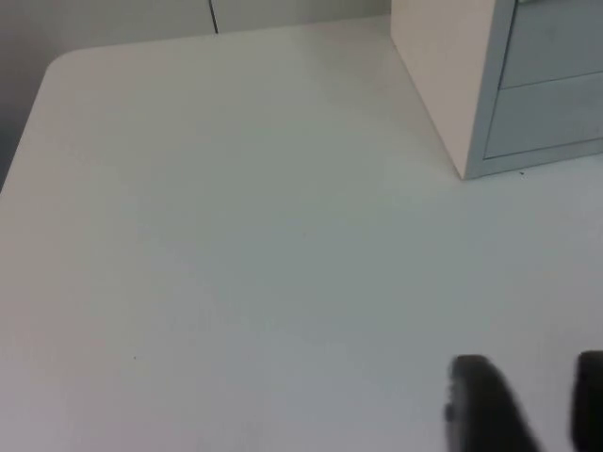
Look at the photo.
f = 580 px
The image puts the point at (303, 239) at a depth of 51 centimetres.
The range from the camera to the point at (509, 168) is 54 centimetres.
The point at (303, 239) lies at a distance from the point at (492, 314) of about 17 centimetres.
Between the point at (432, 190) and the point at (492, 314), the one that comes first in depth is the point at (492, 314).
A string stretched from the point at (456, 35) to the point at (509, 168) would measure 13 centimetres.
